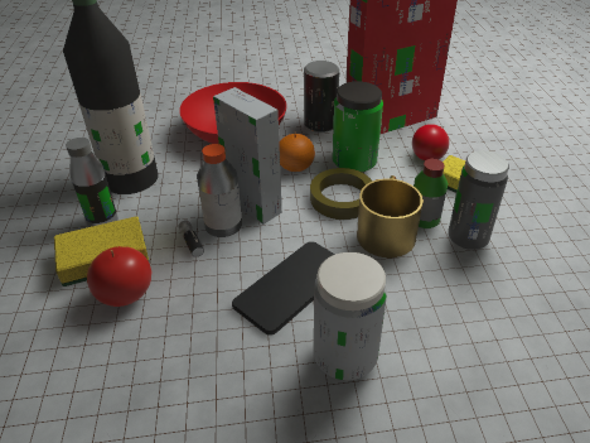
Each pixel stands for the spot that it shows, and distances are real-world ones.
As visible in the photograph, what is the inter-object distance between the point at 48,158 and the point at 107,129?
0.23m

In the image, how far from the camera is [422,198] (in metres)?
0.77

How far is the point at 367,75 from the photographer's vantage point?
0.91 m

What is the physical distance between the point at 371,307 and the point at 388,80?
0.53 meters

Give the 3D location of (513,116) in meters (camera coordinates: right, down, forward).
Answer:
(0.454, -0.216, 1.055)

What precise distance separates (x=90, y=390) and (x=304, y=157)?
0.47 m

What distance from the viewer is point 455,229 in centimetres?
75.9

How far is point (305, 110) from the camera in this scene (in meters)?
1.00

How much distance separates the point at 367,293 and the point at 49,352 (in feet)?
1.29

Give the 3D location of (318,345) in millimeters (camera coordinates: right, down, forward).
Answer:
(27, 138, 600)

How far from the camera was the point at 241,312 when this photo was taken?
687mm

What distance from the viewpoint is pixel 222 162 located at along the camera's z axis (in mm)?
736

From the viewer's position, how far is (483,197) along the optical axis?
2.290 feet

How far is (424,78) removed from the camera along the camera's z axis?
38.36 inches

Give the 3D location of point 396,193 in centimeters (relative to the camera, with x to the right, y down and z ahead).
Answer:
(15.4, -4.2, 78.9)

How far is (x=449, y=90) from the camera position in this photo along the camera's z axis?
1.14 m
